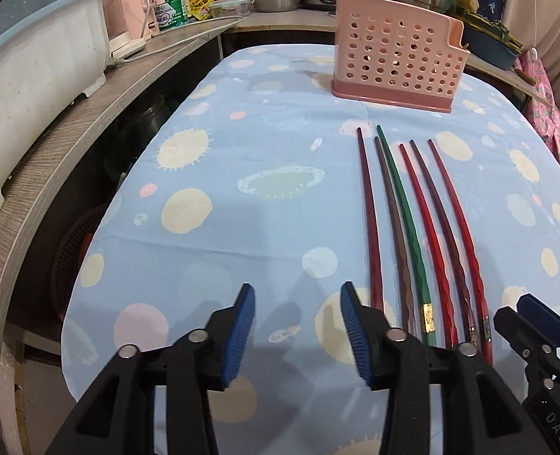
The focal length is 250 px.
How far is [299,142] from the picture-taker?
24.3 cm

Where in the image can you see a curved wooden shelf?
(74,155)

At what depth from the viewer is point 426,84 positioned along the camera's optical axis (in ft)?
0.818

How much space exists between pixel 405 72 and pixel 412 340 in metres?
0.316

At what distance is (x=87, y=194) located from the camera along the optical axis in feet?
1.621

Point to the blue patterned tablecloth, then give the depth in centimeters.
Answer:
(255, 132), 25.7 centimeters

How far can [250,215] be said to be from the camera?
198 mm

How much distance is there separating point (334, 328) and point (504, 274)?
163mm

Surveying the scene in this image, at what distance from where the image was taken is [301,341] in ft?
0.471

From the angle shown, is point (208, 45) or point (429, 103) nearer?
point (429, 103)

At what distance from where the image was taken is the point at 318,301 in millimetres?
157

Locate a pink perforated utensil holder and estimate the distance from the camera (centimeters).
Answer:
(400, 63), 23.4 centimeters

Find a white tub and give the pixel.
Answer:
(34, 83)

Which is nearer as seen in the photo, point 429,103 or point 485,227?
point 485,227

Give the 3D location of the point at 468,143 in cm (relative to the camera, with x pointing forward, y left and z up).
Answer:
(23.8, -24.2, 11.0)

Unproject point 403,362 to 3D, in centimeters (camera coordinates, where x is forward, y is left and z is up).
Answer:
(6.0, -3.7, -4.1)

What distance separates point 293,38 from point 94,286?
678 millimetres

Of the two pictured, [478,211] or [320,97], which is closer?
[478,211]

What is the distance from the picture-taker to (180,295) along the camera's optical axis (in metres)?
0.164

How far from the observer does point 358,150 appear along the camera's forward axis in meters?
0.233

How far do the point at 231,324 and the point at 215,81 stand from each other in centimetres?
39.6
